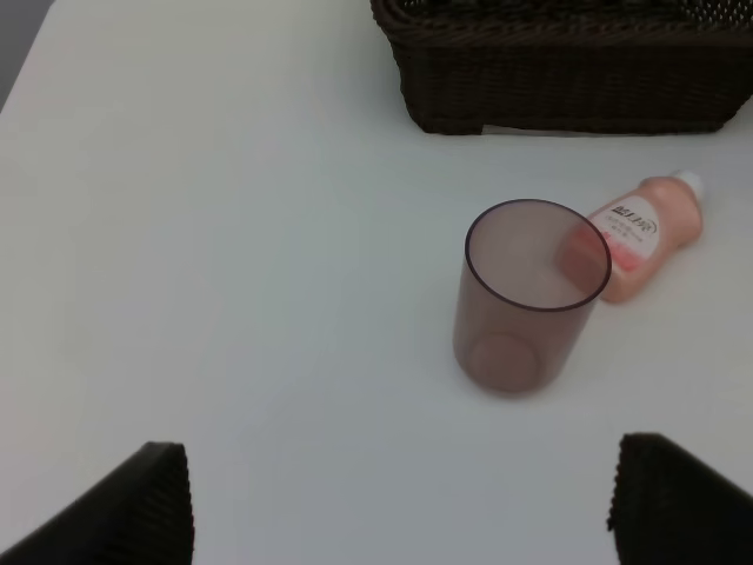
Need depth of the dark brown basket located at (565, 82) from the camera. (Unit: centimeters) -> 47.9cm
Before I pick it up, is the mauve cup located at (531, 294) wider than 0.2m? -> Nope
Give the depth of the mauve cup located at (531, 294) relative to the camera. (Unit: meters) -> 0.383m
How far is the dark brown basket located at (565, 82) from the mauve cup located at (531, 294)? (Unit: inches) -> 6.9in
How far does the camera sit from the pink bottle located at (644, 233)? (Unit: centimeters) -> 42.2cm
